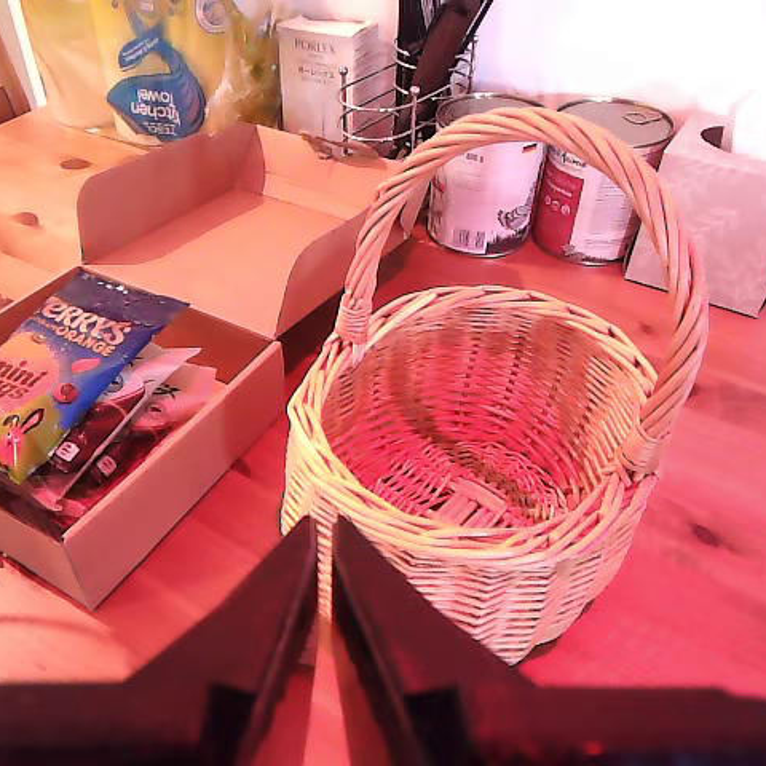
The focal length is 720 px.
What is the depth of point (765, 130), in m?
0.556
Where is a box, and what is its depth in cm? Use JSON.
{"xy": [240, 224], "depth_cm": 64.2}
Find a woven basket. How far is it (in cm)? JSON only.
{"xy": [484, 426], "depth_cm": 48.7}
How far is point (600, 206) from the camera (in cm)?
63.5
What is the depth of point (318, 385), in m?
0.380
